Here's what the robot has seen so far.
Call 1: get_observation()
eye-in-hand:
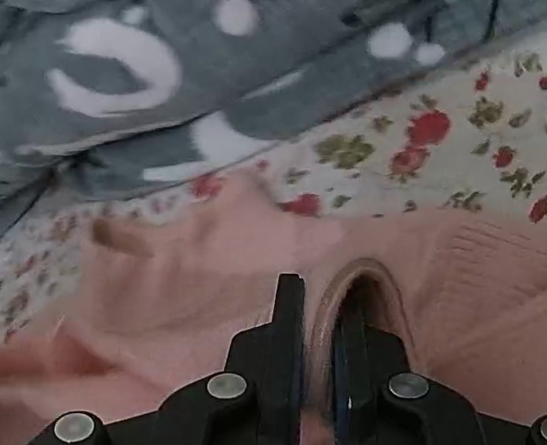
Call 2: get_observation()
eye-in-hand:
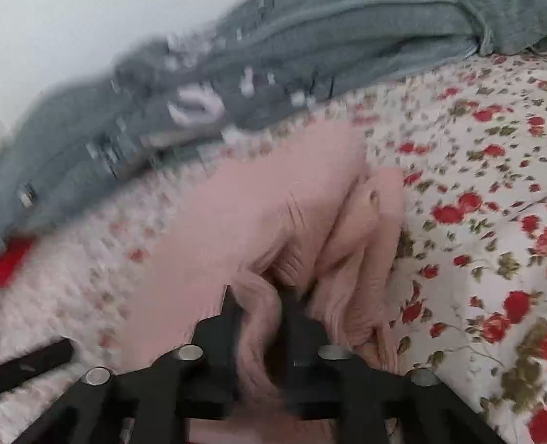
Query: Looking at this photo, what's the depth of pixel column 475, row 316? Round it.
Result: Its depth is about 13 centimetres.
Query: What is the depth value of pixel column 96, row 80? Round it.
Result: Pixel column 96, row 80 sits about 57 centimetres away.
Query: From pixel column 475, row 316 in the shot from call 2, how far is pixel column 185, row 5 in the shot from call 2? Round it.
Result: Roughly 84 centimetres.
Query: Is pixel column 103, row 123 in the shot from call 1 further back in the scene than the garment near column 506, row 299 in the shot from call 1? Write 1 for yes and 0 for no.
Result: 1
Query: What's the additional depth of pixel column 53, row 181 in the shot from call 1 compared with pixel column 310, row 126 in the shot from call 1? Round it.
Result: Roughly 21 centimetres farther from the camera.
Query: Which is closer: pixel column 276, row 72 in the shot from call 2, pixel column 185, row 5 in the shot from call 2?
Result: Pixel column 276, row 72 in the shot from call 2 sits closer.
